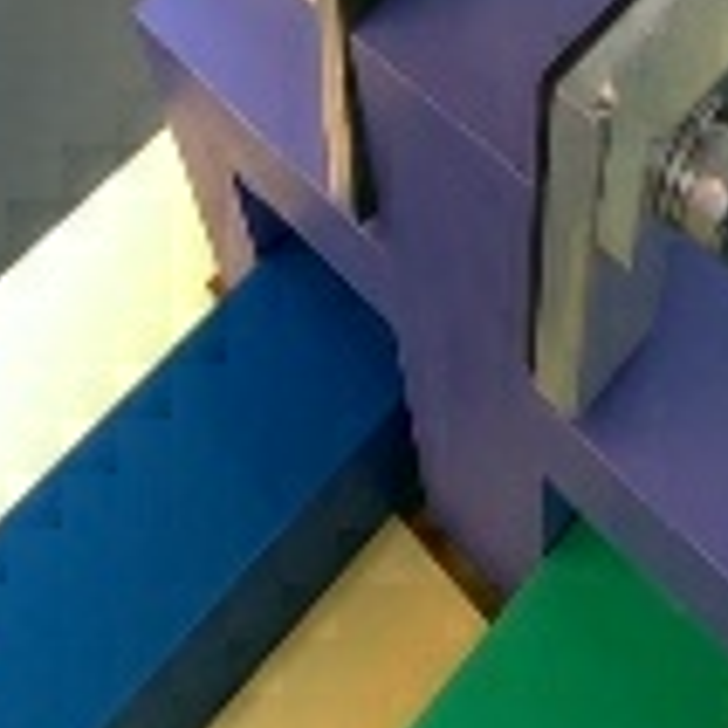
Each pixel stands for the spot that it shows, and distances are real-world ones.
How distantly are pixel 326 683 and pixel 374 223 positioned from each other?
68 millimetres

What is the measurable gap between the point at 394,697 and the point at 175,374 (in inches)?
2.40

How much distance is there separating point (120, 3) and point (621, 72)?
0.933 ft

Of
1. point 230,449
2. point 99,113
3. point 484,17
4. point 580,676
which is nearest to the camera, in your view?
point 484,17

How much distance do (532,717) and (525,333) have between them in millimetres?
49

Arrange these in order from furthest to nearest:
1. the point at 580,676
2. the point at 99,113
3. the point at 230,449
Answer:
the point at 99,113, the point at 230,449, the point at 580,676

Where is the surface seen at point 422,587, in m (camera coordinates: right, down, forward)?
(0.012, 0.033, 0.207)

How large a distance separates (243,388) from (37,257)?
0.08m

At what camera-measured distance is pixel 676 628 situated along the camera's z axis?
0.17m

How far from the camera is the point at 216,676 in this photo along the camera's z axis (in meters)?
0.19

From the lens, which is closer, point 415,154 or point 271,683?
point 415,154

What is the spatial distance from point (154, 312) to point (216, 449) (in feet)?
0.18

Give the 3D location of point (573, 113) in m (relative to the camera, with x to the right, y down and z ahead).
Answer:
(0.023, -0.020, 0.115)

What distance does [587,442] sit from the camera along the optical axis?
14.9 cm

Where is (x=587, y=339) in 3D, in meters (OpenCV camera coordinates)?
(0.029, -0.002, 0.138)

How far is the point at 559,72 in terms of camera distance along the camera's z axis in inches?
4.82

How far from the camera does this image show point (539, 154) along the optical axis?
0.422 feet

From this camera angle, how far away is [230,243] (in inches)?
8.85

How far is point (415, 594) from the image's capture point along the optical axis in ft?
0.68

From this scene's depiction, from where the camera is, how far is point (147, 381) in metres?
0.20

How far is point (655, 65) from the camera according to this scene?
11.2 centimetres

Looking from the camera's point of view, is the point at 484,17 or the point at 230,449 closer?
the point at 484,17
